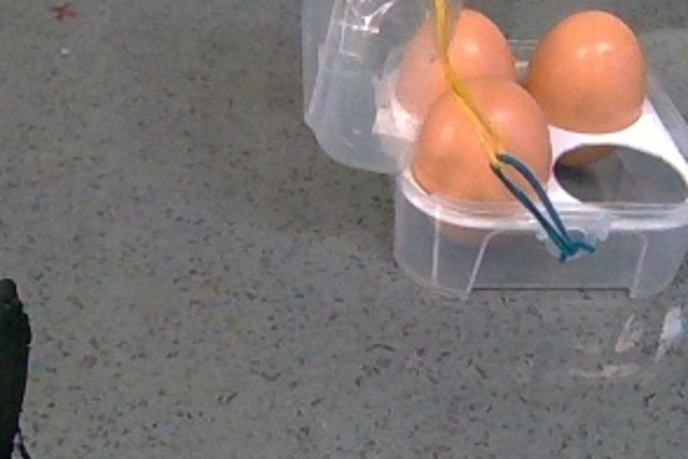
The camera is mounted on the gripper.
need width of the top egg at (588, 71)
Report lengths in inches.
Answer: The top egg at (588, 71): about 1.5 inches.
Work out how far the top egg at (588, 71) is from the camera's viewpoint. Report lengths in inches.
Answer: That's 12.2 inches.
